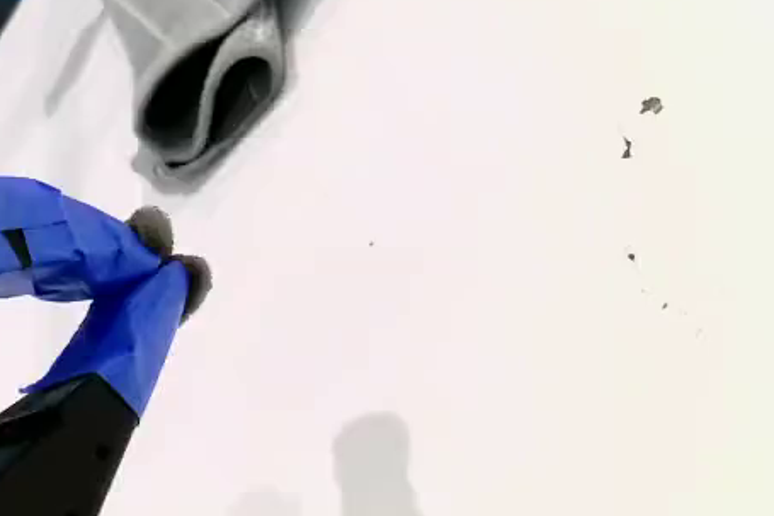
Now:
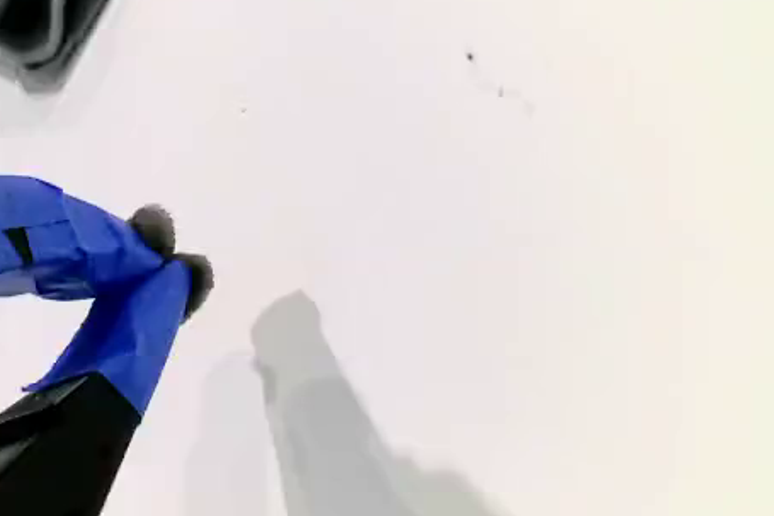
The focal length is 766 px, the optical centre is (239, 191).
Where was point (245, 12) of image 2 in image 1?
[399, 163]
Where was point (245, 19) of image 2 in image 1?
[398, 170]
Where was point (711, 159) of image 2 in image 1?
out of view
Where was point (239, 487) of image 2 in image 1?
out of view
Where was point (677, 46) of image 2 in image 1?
out of view
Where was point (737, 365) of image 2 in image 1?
out of view
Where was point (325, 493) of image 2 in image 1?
out of view
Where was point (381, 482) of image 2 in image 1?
out of view
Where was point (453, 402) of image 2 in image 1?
out of view
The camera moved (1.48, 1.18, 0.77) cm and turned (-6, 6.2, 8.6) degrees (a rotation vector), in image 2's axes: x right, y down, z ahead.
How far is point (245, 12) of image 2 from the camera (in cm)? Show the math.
In image 1: (399, 163)
Lens distortion: small
Without the rotation = (399, 163) rotated by (6, -6.2, -8.6) degrees = (304, 66)
Parallax in x = 304 - 245 = 59 px
Pixels from centre = 304 - 239 = 65 px
Depth = (focal length * move right - pixels from centre * move ahead) / parallax = (766 * 1.48 - 65 * 0.77) / 59 = (1133.68 - 50.05) / 59 = 1083.63 / 59 = 18.4 cm
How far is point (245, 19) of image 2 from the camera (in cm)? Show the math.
In image 1: (398, 170)
Lens distortion: small
Without the rotation = (398, 170) rotated by (6, -6.2, -8.6) degrees = (304, 73)
Parallax in x = 304 - 245 = 59 px
Pixels from centre = 304 - 239 = 65 px
Depth = (focal length * move right - pixels from centre * move ahead) / parallax = (766 * 1.48 - 65 * 0.77) / 59 = (1133.68 - 50.05) / 59 = 1083.63 / 59 = 18.4 cm
